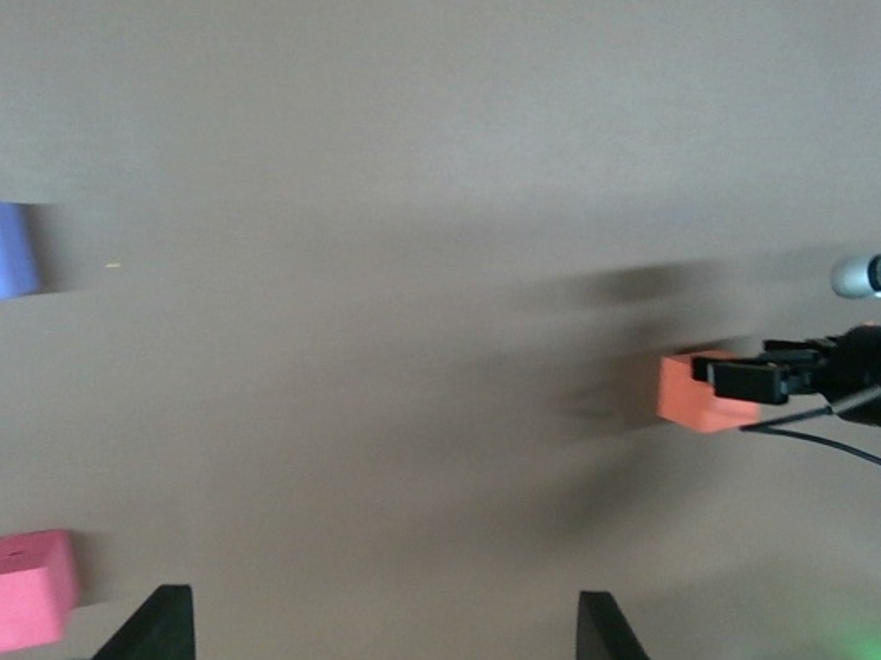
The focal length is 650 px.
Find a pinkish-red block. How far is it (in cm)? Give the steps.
Pixel: (9, 593)
Opposite edges: (0, 538), (20, 649)
Size in pixels = √((20 - 0)² + (649 - 538)²) = 113 px
Actual size ≈ 8.1 cm
Distance = focal length · actual size / size in pixels = 650 · 8.1 / 113 = 46.6 cm
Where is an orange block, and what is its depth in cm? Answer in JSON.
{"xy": [688, 403], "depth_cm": 58.9}
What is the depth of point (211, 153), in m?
0.46
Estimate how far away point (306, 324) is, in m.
0.51
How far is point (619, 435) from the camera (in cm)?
62.6
